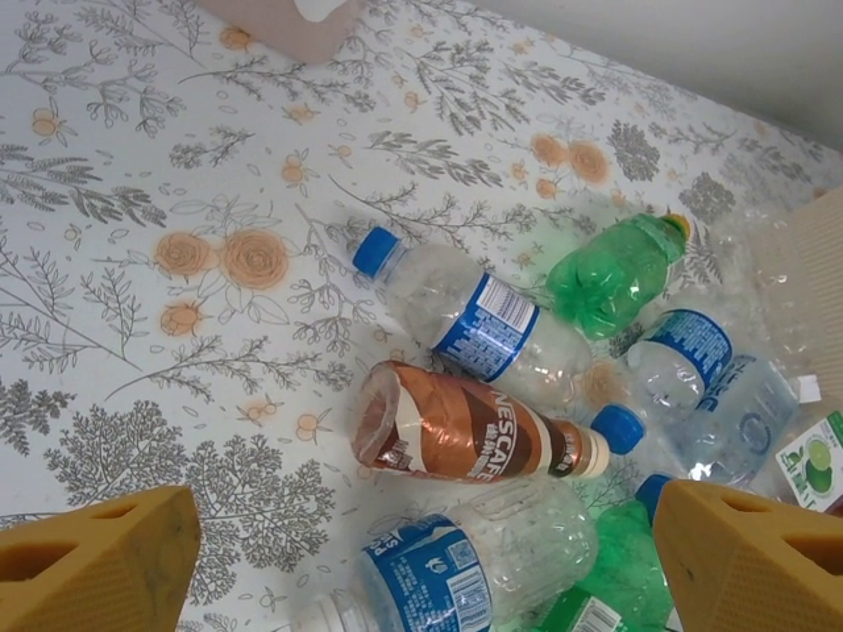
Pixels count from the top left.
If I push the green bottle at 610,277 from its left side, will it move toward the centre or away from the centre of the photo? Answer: Away from the centre
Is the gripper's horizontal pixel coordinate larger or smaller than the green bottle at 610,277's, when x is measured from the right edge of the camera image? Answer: Larger
